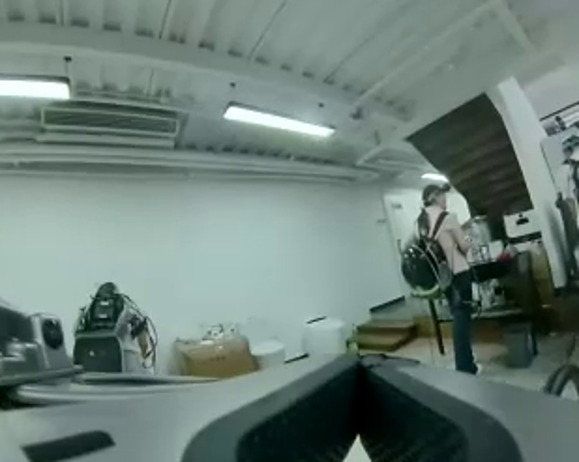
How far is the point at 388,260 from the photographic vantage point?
4.646 m

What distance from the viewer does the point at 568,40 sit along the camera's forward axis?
1418mm

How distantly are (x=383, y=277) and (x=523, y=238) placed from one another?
232.9cm

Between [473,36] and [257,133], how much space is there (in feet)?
8.496

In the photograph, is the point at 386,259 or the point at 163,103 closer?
the point at 163,103

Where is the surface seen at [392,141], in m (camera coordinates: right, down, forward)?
(1.324, -1.192, 3.410)

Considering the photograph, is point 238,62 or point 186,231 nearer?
point 238,62

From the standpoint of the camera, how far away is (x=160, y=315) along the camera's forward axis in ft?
9.845

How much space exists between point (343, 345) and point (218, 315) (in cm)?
149.1

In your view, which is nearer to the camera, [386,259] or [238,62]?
[238,62]

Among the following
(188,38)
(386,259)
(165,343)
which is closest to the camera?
(188,38)

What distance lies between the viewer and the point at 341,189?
14.825 ft

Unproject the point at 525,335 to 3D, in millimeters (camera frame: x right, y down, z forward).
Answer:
(1724, 845, 1596)

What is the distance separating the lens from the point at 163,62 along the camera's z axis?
1852 mm

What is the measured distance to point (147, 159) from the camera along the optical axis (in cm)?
281.8

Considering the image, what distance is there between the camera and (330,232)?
4223mm

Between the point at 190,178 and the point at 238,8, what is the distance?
2.176 metres

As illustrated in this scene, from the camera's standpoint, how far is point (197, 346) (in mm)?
2483

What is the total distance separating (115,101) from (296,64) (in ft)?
5.356

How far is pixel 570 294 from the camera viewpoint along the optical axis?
177.4cm

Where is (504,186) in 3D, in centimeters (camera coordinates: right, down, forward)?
(330.9, -68.1, 351.6)

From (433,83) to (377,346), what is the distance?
10.555 feet

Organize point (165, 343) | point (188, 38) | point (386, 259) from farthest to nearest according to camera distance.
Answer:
point (386, 259) > point (165, 343) > point (188, 38)
